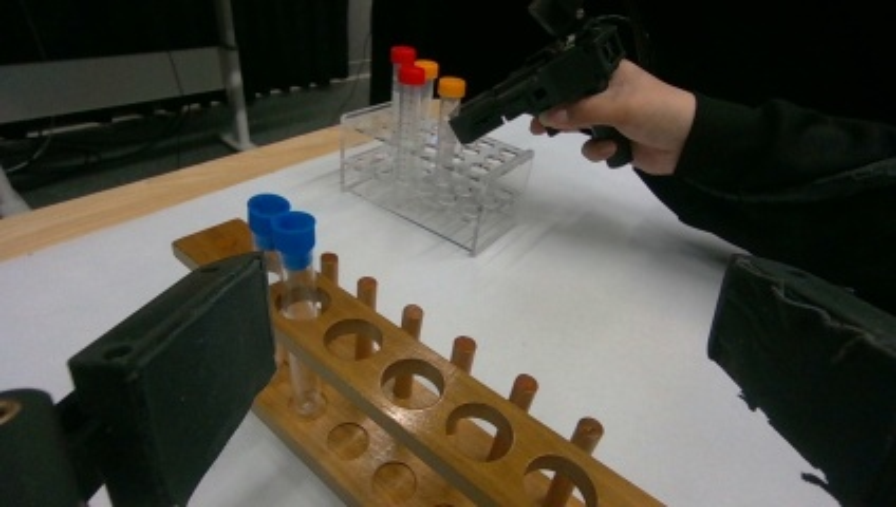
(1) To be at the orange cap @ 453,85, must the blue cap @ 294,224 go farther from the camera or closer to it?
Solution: farther
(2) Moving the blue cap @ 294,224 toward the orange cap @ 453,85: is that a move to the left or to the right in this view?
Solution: right
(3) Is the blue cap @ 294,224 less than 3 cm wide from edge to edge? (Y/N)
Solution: Y
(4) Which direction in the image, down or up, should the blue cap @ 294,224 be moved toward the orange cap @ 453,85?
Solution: up
